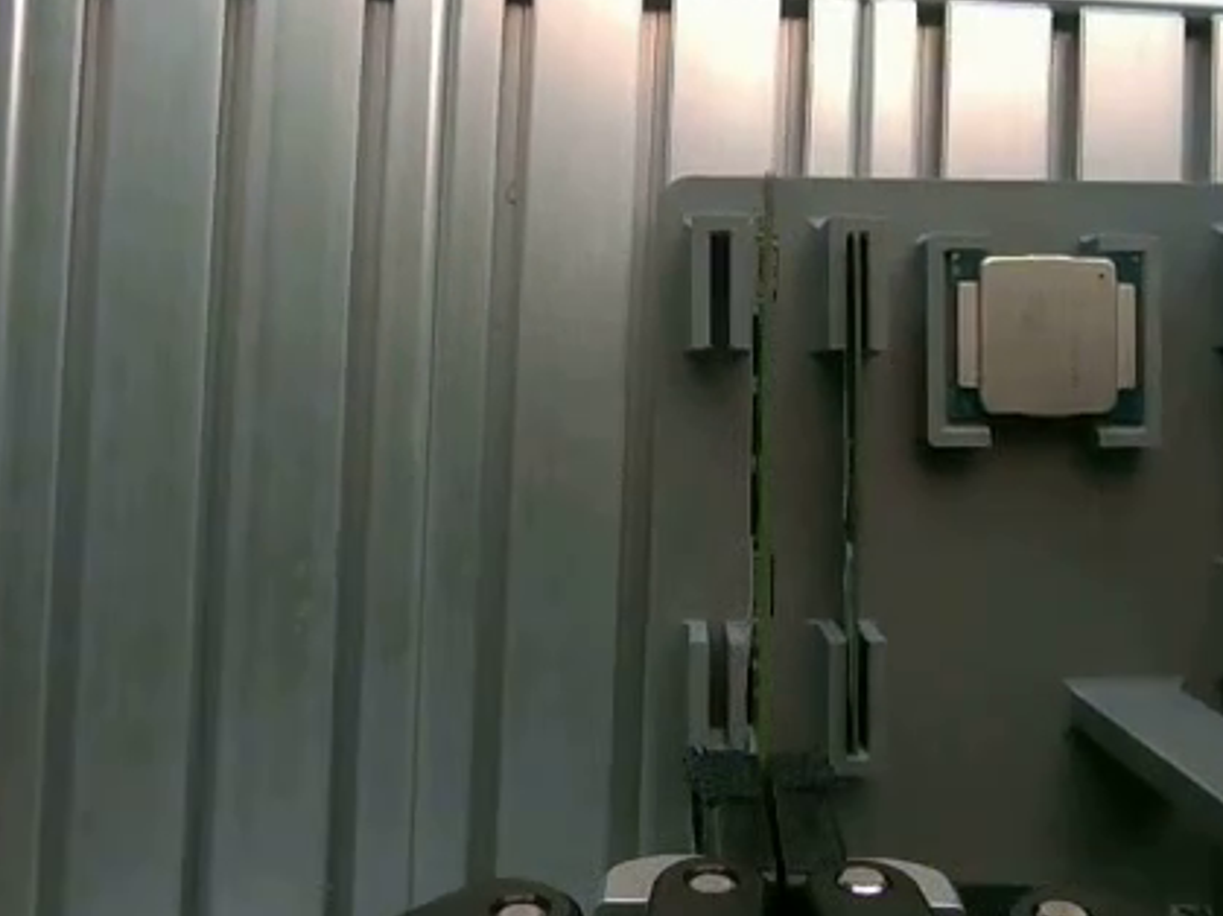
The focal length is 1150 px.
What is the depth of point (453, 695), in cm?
32.2
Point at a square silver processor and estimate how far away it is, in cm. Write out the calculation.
Position in the image: (1052, 313)
Endpoints: (1055, 258), (1055, 415)
Span in the image = 415 - 258 = 157 px
Actual span: about 4.3 cm
Distance from the camera = focal length * actual span / span in the image = 1150 * 4.3 / 157 = 31.5 cm
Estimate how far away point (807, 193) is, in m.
0.325
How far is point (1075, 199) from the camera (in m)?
0.327
